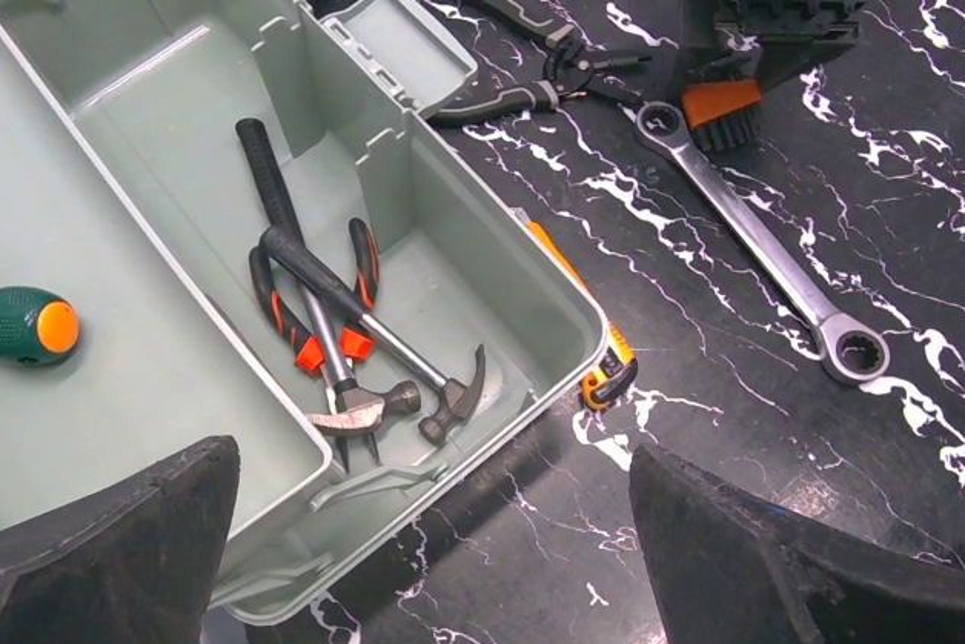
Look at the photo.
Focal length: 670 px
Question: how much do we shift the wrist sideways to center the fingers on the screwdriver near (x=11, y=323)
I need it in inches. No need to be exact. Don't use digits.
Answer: Left seven inches

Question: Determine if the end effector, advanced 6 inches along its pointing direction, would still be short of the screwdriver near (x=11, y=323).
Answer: No

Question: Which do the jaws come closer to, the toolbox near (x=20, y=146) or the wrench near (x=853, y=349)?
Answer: The toolbox

